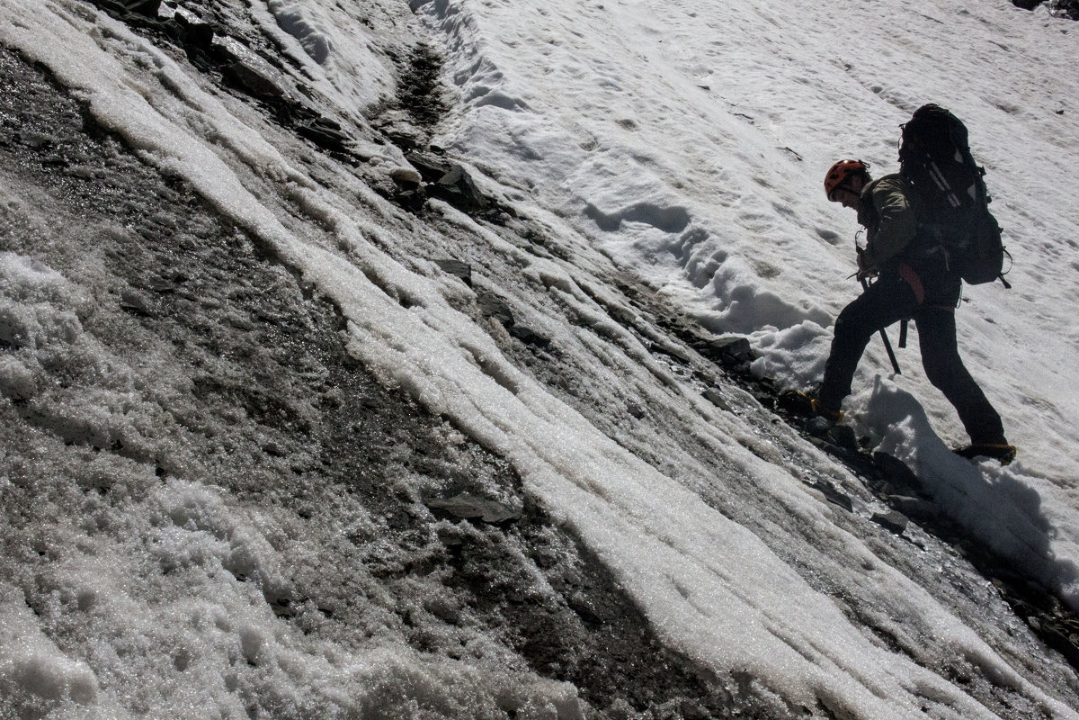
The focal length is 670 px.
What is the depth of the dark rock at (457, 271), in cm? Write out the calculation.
Opposite edges: (434, 260), (471, 283)
Real size ~ 32.1 cm
Size in pixels = sqrt((471 - 434)**2 + (283 - 260)**2) = 44 px
Depth = focal length * real size / size in pixels = 670 * 32.1 / 44 = 488.8 cm
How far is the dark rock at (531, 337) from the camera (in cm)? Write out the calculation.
Opposite edges: (509, 327), (547, 346)
Real size ~ 30.7 cm
Size in pixels = sqrt((547 - 509)**2 + (346 - 327)**2) = 42 px
Depth = focal length * real size / size in pixels = 670 * 30.7 / 42 = 489.7 cm
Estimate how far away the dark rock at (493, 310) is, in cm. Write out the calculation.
Opposite edges: (476, 298), (513, 319)
Real size ~ 30.4 cm
Size in pixels = sqrt((513 - 476)**2 + (319 - 298)**2) = 43 px
Depth = focal length * real size / size in pixels = 670 * 30.4 / 43 = 473.7 cm
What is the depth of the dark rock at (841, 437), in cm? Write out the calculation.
Opposite edges: (829, 437), (856, 437)
Real size ~ 25.7 cm
Size in pixels = 856 - 829 = 27 px
Depth = focal length * real size / size in pixels = 670 * 25.7 / 27 = 637.7 cm
